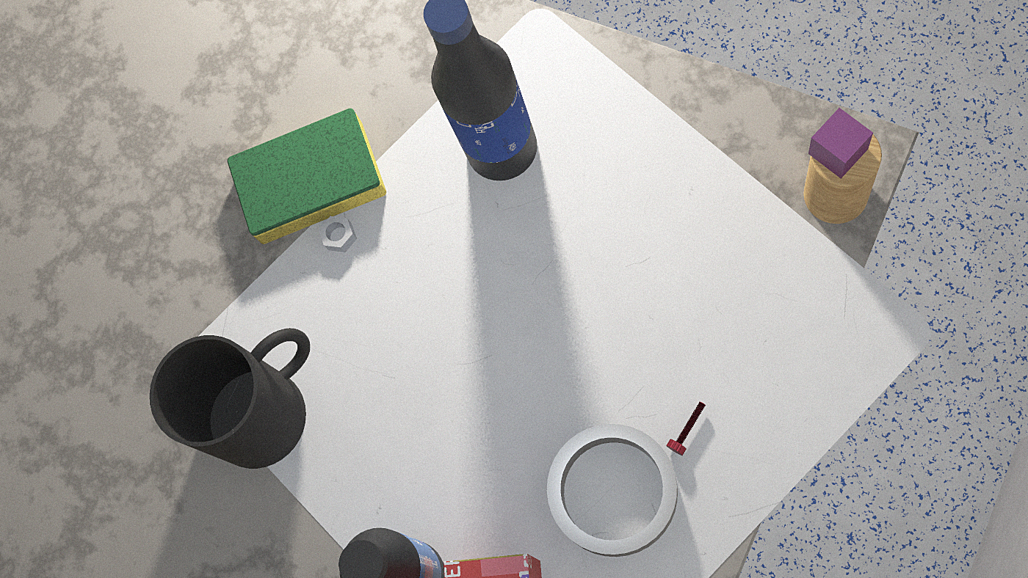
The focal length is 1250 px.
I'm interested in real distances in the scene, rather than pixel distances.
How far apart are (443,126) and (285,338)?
0.794 ft

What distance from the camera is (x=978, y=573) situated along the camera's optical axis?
1.672m

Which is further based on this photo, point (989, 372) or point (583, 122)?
point (989, 372)

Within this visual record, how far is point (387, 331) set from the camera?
101.2 centimetres

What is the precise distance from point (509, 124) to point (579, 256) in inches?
5.06

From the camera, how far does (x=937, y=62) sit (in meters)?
1.954

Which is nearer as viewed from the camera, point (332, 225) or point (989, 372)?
point (332, 225)

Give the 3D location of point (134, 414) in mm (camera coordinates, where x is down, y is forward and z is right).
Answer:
(103, 1026, -312)

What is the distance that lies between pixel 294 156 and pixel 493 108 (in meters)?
0.212

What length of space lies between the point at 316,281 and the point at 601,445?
273mm

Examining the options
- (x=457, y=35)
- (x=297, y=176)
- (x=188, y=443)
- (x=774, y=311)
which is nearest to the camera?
(x=457, y=35)

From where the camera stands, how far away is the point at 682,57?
104.1cm

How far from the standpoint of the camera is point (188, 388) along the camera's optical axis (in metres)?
0.963

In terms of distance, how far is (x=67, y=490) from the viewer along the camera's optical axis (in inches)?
40.02

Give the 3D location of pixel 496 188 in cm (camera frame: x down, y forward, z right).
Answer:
(-8.3, 103.3, -1.4)

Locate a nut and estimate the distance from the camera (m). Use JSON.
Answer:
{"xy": [332, 226], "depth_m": 1.038}

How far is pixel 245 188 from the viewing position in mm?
1036

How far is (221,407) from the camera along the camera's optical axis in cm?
101.1

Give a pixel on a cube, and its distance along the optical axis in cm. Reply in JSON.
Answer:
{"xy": [840, 142], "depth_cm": 88.0}
